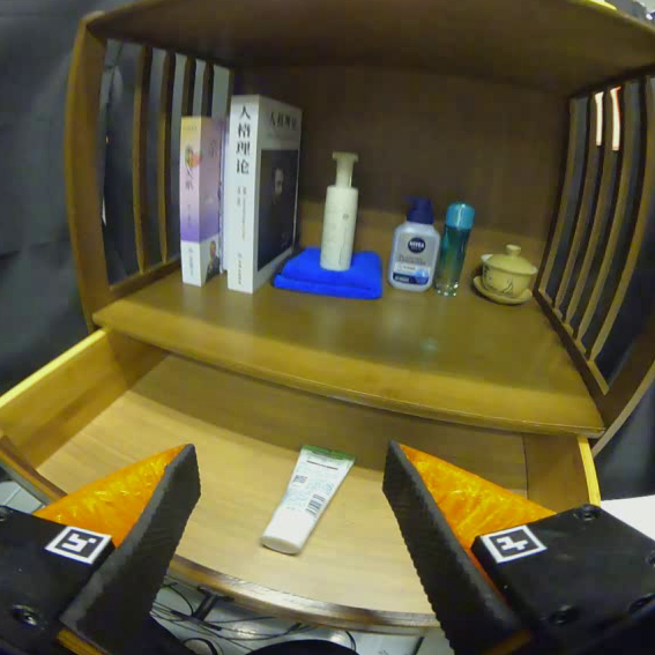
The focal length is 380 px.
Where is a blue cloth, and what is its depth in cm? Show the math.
Pixel: (354, 283)
Edge pixels: (281, 269), (382, 276)
Span in the image = √((382 − 281)² + (276 − 269)²) = 101 px
True span ≈ 13.0 cm
Distance = focal length × true span / span in the image = 380 × 13.0 / 101 = 48.9 cm
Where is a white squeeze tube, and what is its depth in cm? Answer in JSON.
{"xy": [322, 464], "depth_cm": 32.7}
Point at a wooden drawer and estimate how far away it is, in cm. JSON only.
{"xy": [123, 401], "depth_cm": 41.1}
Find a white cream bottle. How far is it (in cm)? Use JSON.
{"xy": [339, 216], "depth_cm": 49.0}
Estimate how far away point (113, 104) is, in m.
0.774
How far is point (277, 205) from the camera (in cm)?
47.9
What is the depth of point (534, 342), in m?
0.365
